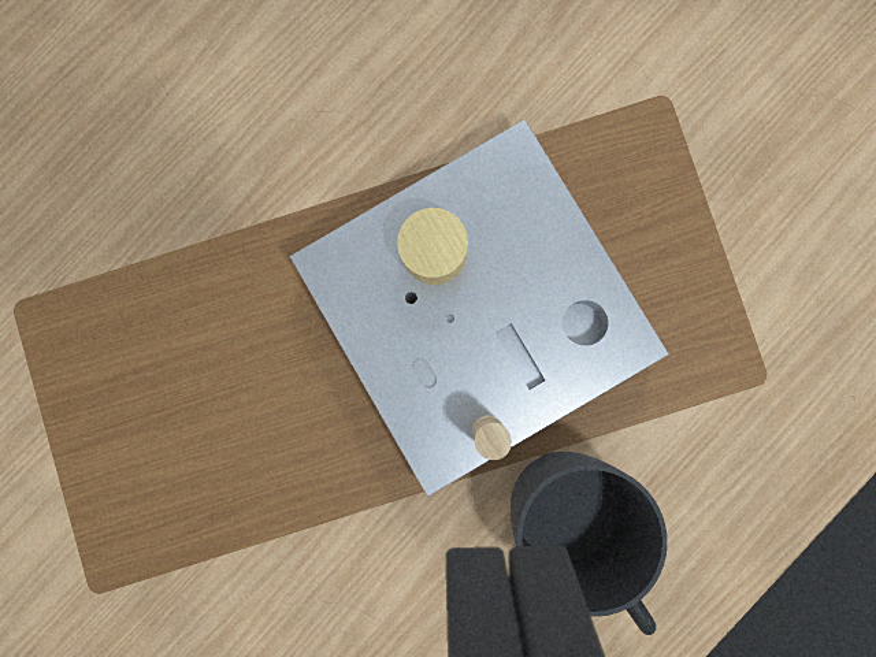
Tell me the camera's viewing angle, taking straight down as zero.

4 deg

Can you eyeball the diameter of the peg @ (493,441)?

0.020 m

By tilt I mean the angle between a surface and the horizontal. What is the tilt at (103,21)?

0 deg

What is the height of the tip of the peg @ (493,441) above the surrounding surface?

0.057 m

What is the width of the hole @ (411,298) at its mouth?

0.008 m

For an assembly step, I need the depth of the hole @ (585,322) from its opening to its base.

0.023 m

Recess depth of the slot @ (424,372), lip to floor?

0.004 m

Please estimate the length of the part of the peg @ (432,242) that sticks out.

0.034 m

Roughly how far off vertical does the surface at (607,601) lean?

0 deg

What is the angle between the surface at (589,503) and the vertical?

90 deg

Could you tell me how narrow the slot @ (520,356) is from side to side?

0.012 m

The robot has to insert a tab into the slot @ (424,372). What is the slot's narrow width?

0.010 m

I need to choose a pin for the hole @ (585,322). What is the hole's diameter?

0.029 m

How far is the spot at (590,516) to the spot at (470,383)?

0.131 m

